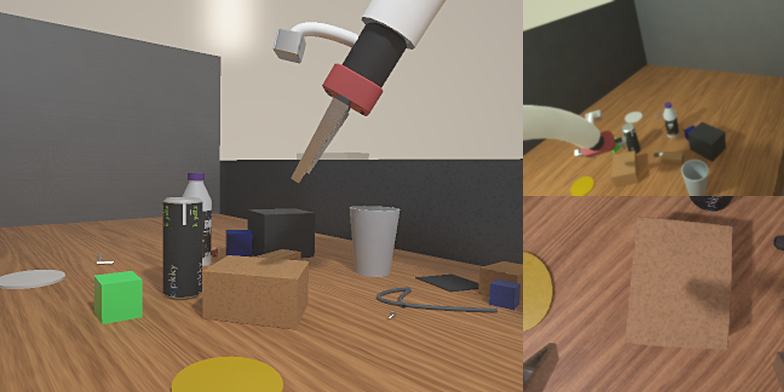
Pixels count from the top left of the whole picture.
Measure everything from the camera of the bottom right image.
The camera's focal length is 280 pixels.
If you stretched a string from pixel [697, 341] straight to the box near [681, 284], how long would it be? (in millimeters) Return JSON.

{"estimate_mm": 50}

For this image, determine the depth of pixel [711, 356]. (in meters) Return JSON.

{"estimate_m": 0.292}

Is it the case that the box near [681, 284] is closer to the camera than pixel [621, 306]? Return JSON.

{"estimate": true}

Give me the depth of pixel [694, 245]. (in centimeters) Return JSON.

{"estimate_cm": 24.4}

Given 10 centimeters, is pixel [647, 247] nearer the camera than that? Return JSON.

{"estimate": false}

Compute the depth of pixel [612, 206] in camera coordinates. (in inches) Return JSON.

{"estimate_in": 12.0}

